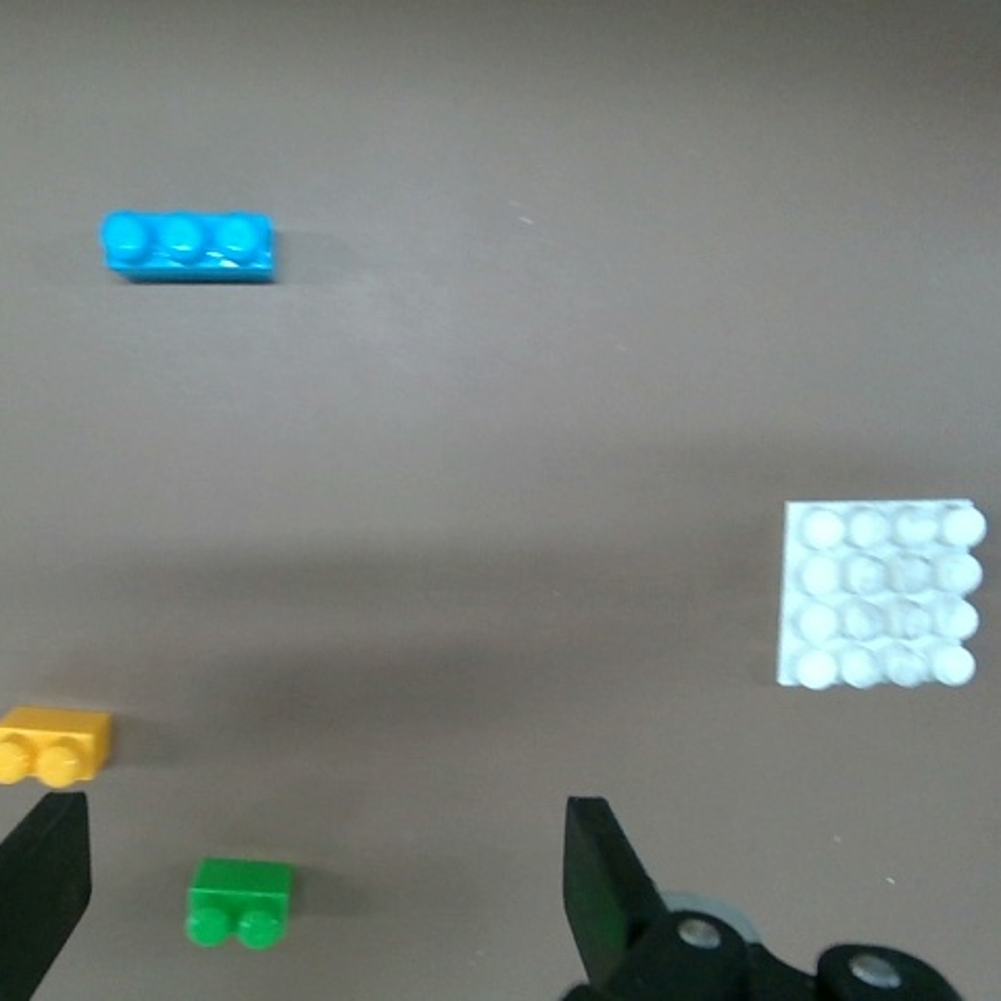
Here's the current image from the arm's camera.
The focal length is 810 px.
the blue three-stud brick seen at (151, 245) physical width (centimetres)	4.1
